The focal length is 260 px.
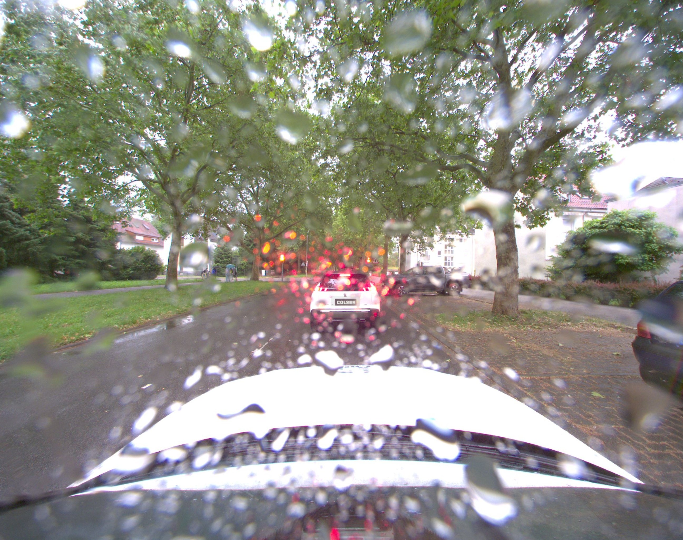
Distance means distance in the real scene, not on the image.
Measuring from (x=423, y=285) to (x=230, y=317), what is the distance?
10.7 metres

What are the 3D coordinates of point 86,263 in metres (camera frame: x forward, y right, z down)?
(23.88, -24.33, -0.47)

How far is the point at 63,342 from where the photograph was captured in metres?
5.18

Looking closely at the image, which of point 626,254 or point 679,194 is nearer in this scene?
point 626,254

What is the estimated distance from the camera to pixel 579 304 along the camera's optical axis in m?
10.6

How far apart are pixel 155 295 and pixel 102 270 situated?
66.9ft

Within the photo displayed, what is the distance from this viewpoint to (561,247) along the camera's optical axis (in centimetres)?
1468

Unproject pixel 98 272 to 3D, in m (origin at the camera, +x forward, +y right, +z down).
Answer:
(25.04, -24.25, 0.38)

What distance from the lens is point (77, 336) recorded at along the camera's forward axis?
556 centimetres

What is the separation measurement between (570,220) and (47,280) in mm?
43971

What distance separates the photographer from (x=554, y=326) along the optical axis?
642cm

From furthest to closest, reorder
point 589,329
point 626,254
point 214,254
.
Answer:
point 214,254 > point 626,254 > point 589,329

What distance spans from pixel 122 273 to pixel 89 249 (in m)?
4.20

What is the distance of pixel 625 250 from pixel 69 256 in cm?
3951

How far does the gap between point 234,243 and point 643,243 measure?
204ft

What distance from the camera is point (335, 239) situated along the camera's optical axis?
1890 inches

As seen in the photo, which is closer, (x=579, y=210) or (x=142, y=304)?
(x=142, y=304)

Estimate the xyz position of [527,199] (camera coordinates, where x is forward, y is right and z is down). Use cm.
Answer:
(963, 684, -255)

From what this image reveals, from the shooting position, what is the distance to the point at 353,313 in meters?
6.07

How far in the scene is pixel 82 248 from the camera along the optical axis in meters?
23.0

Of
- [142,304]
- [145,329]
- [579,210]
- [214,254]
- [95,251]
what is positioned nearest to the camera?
[145,329]

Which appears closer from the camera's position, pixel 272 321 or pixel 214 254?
pixel 272 321

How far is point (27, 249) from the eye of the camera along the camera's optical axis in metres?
19.1
